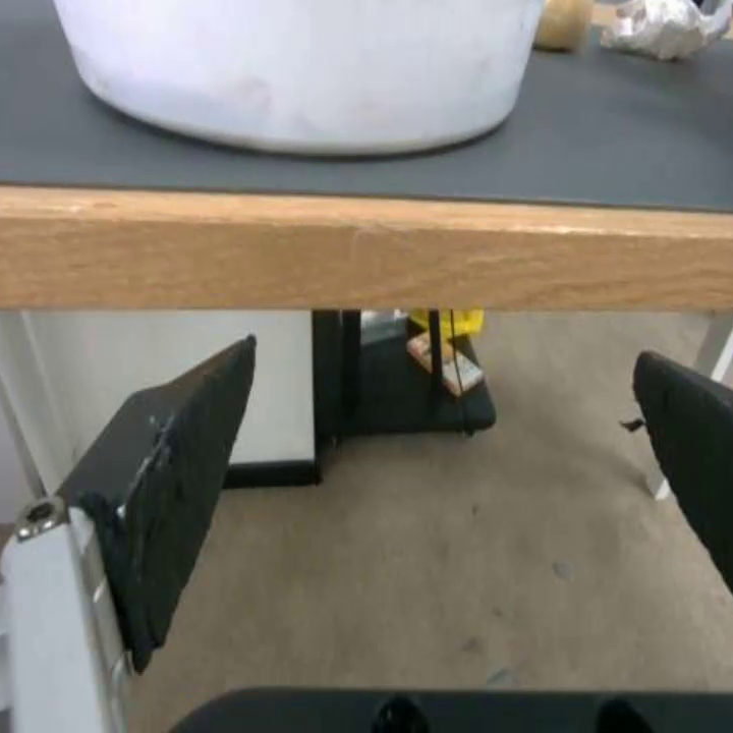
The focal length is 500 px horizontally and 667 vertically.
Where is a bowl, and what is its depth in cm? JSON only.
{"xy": [303, 61], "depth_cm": 14.1}
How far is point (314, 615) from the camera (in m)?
0.879
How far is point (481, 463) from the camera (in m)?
1.163
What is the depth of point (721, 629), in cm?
92.5
